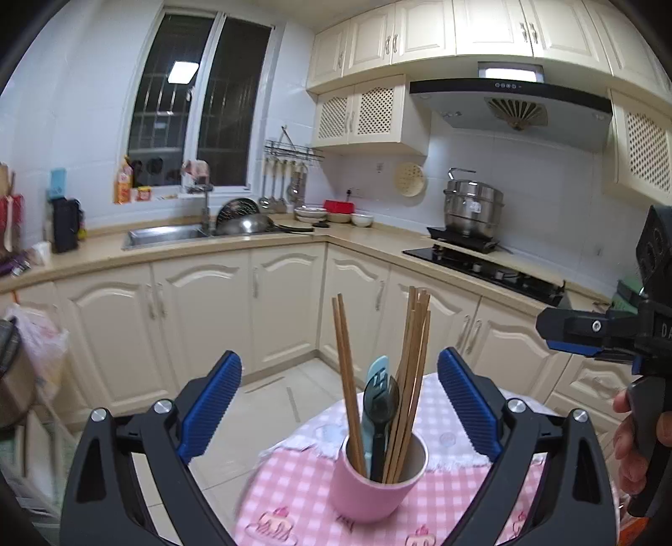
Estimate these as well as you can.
- camera range to the point at (301, 332): 5 feet
- the point at (302, 143) camera depth: 5 feet
- distance the point at (201, 316) to the point at (428, 420): 3 feet
- the point at (201, 316) camera distance: 3 feet
- the point at (335, 240) range from camera: 4 feet
- nearest pick (the point at (303, 414), the point at (428, 420)): the point at (428, 420)
